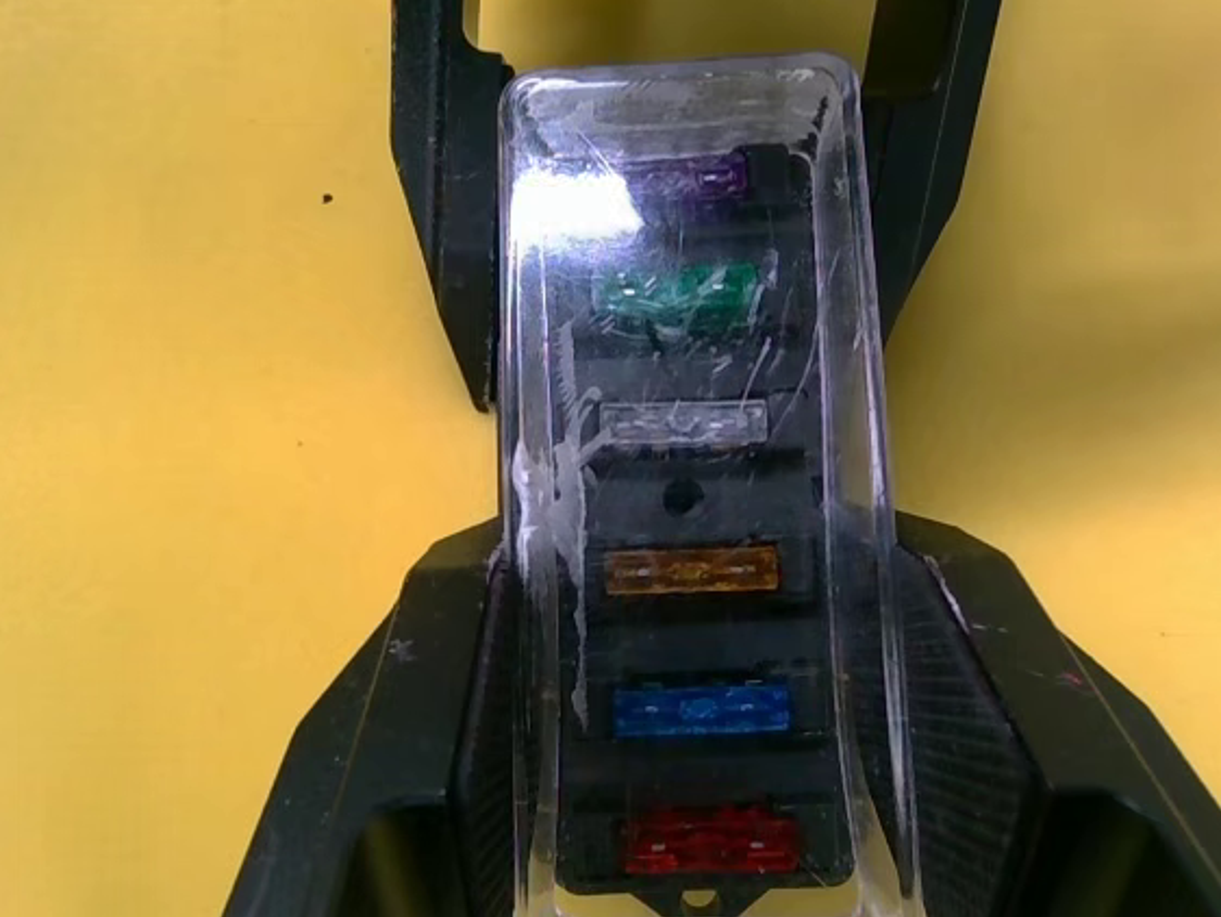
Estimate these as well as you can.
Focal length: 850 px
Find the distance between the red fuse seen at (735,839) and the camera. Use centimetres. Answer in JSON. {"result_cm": 8.3}
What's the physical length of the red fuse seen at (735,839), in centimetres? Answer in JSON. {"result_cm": 1.7}
